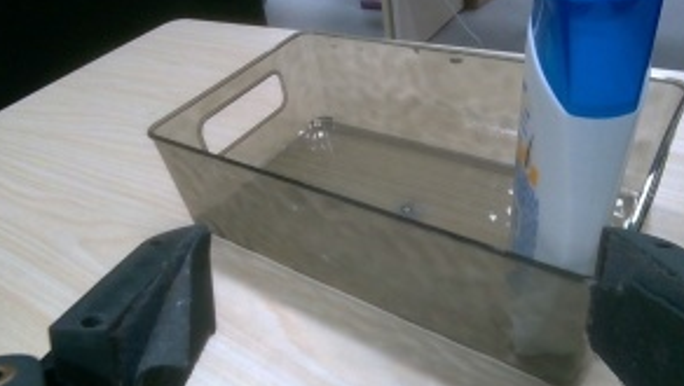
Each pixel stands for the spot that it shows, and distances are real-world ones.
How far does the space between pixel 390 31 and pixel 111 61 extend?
127.2cm

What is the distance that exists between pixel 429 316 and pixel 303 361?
0.223 ft

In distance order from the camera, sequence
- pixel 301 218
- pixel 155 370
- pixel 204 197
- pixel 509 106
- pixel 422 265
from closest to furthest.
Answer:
pixel 155 370
pixel 422 265
pixel 301 218
pixel 204 197
pixel 509 106

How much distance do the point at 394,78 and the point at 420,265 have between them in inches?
7.34

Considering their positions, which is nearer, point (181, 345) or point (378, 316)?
point (181, 345)

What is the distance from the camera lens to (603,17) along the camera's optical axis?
0.136 m

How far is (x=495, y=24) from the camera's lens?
1897 mm

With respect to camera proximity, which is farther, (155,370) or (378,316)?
(378,316)

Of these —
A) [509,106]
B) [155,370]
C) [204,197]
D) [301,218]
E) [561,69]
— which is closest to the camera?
[155,370]

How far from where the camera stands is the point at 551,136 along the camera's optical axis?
0.160 meters

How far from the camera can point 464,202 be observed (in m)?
0.328

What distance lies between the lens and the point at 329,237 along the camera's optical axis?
0.255m

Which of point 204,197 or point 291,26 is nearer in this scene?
point 204,197

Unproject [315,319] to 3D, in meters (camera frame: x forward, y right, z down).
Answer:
(0.274, -0.014, 0.069)

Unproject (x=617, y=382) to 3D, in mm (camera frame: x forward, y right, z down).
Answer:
(219, 123, 85)

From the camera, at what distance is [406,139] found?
15.46 inches

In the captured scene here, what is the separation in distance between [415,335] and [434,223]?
0.275 ft

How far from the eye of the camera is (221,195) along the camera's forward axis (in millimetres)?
295

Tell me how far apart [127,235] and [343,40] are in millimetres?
206

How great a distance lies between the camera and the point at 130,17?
4.408 ft

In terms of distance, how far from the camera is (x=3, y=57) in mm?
1058

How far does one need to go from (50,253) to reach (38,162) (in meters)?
0.140

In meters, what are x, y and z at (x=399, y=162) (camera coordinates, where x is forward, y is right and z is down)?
(0.372, 0.042, -0.022)
